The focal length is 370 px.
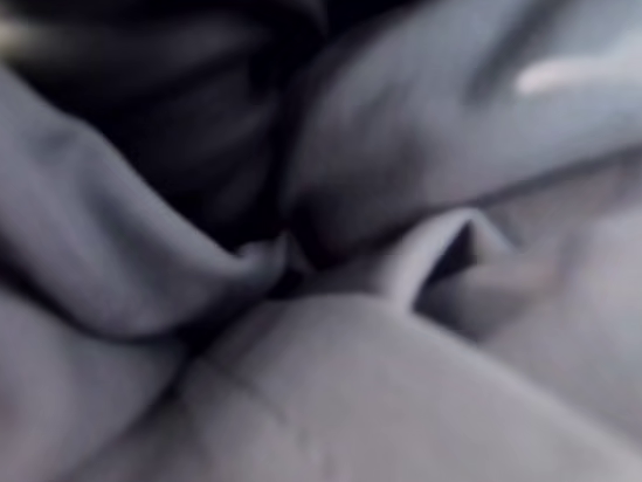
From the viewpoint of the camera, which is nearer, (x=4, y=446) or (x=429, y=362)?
(x=4, y=446)

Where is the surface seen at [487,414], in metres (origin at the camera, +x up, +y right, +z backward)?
(-0.030, 0.028, -0.063)

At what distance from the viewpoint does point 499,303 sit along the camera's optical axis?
0.223 ft

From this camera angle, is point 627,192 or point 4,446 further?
point 627,192

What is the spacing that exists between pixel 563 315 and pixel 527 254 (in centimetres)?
1.4

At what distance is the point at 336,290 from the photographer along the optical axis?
7.0 cm

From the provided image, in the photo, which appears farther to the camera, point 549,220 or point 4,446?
point 549,220

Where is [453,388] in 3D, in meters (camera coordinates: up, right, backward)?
(-0.027, 0.024, -0.067)

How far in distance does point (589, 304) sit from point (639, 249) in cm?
1.6

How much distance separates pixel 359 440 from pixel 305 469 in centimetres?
1.1

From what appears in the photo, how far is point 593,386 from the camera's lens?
0.055 meters

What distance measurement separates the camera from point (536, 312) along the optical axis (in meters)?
0.065

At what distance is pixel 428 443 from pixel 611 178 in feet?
0.205

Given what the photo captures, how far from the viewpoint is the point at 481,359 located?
7.2 cm

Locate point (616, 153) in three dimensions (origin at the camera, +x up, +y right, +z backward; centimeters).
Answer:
(1.7, 5.8, -7.4)

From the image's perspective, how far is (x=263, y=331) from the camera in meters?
0.082

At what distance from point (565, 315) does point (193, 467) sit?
7.1 cm

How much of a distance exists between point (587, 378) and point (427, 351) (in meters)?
0.026

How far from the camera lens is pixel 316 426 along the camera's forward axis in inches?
2.67

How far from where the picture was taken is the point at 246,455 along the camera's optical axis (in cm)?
6.7

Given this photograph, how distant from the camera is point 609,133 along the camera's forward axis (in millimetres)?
73
